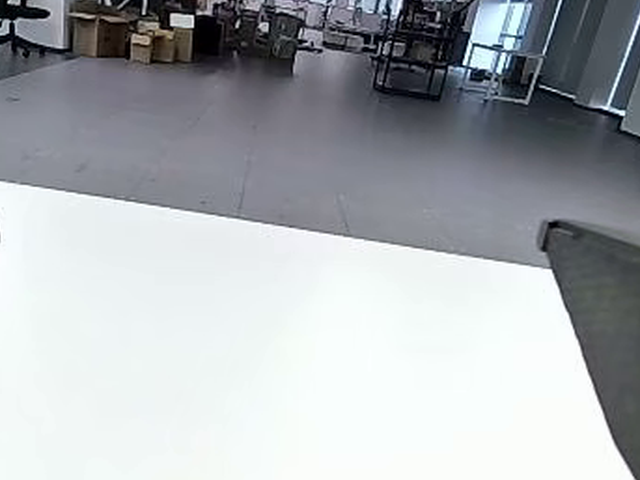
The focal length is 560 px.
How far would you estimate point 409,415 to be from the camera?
0.300 metres

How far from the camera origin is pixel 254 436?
0.858 feet

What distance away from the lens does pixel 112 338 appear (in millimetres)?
303

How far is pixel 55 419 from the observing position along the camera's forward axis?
0.244 m

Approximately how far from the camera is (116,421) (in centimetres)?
25.1

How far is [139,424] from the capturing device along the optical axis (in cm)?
25.2

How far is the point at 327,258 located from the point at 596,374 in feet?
1.193

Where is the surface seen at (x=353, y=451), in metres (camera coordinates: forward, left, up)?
(0.268, -0.015, -0.095)

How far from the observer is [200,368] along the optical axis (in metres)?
0.296

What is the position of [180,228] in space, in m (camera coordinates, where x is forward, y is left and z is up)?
(0.449, 0.113, 0.009)

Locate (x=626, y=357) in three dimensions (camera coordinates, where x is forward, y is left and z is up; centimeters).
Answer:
(8.1, -4.0, -1.5)

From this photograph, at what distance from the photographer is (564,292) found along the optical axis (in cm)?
9.7

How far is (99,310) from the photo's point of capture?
32.4 centimetres

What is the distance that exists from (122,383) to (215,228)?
0.673 ft
